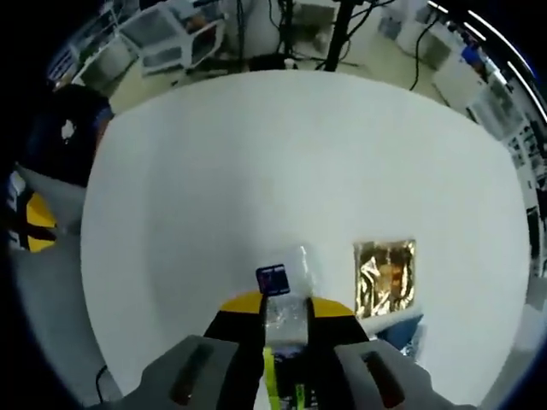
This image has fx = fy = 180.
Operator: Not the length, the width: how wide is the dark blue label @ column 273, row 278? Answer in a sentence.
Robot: For the dark blue label @ column 273, row 278, the width is 2.0 centimetres.
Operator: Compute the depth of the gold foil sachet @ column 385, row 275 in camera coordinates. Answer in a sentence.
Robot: The distance between the lens and the gold foil sachet @ column 385, row 275 is 12.7 centimetres.
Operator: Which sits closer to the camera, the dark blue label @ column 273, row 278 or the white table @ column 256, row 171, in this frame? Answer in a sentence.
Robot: Of the dark blue label @ column 273, row 278 and the white table @ column 256, row 171, the shallower in depth is the dark blue label.
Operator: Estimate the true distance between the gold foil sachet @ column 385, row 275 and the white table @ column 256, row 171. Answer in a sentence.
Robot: distance from the gold foil sachet @ column 385, row 275 to the white table @ column 256, row 171 is roughly 13.6 centimetres
